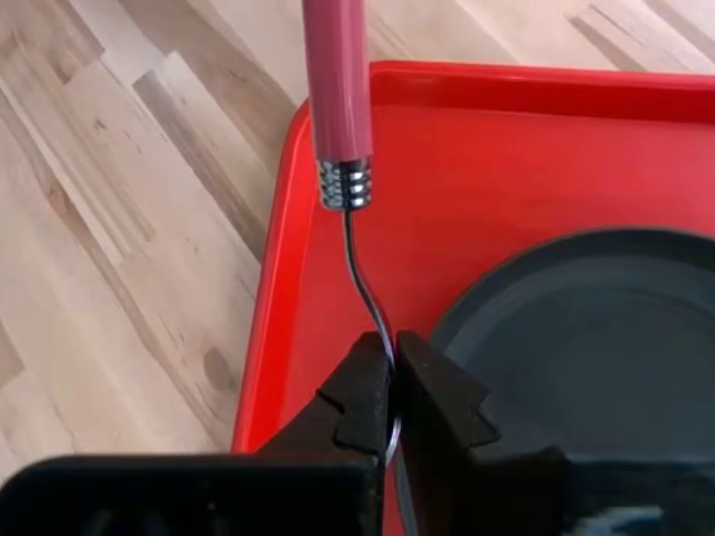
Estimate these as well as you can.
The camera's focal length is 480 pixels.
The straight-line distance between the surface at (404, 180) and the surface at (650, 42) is 7 inches.
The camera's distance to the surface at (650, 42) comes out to 13 inches.
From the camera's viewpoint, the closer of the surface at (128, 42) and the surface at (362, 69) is the surface at (362, 69).
